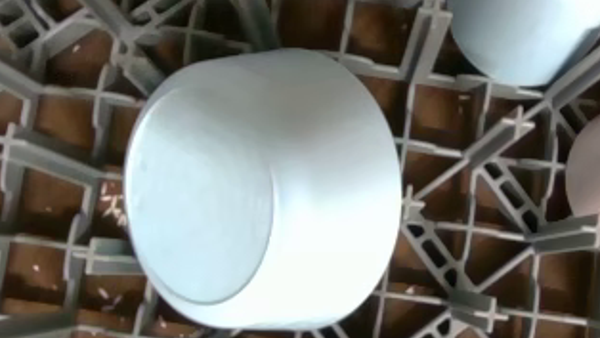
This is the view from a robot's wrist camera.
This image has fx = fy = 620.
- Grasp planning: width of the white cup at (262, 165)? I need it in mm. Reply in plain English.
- The real-world width of the white cup at (262, 165) is close to 109 mm.
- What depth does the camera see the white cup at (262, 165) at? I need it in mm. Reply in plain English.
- The white cup at (262, 165) has a depth from the camera of 207 mm.
